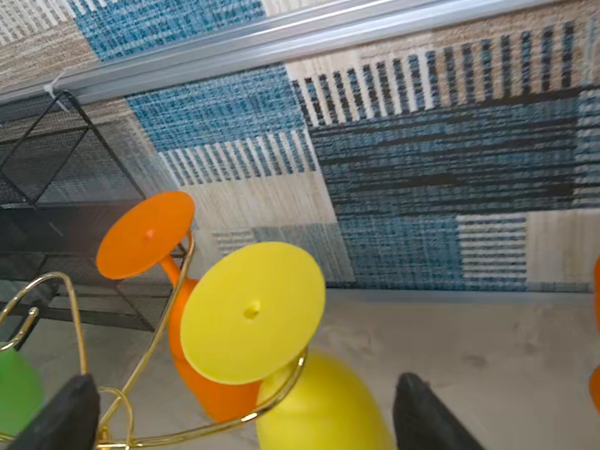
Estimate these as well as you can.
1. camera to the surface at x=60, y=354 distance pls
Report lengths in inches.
28.1 inches
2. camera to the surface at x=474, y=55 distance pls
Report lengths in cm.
39.0 centimeters
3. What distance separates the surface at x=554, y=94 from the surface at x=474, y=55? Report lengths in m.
0.079 meters
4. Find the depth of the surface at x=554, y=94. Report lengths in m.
0.406 meters
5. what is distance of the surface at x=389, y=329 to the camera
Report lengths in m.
0.582 meters
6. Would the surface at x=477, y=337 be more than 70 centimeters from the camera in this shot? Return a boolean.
false
